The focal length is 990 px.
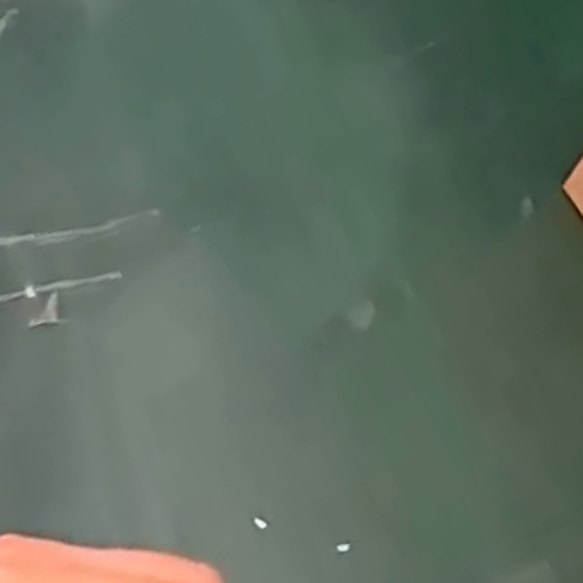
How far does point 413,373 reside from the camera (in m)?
0.324

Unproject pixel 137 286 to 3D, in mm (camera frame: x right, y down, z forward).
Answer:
(-49, -2, 319)

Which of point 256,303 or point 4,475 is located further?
point 256,303

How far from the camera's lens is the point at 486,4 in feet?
1.314

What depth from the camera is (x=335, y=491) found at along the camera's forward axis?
0.306m

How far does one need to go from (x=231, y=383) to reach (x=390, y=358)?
52 millimetres

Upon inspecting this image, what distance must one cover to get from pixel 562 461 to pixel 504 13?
0.614 ft

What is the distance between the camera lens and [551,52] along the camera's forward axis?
39.3cm

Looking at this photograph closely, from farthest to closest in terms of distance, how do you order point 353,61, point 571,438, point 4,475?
point 353,61, point 571,438, point 4,475

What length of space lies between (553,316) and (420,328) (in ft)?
0.155

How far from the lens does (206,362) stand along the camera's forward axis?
31.5cm

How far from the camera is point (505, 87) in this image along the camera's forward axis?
1.247 ft

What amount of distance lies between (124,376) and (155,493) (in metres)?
0.036

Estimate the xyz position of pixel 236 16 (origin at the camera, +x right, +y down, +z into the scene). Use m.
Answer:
(-0.021, -0.105, 0.369)

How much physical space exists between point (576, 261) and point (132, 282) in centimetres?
15.4

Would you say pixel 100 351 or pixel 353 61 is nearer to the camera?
pixel 100 351

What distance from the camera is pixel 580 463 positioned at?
0.318m

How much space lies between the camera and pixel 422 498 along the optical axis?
30.9 centimetres

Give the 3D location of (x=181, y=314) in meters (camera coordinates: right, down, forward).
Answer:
(-0.035, 0.007, 0.319)

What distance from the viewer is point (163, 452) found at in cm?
30.1

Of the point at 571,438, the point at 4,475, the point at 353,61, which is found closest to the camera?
the point at 4,475

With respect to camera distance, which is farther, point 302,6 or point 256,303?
point 302,6

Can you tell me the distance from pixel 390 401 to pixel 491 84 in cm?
13.8
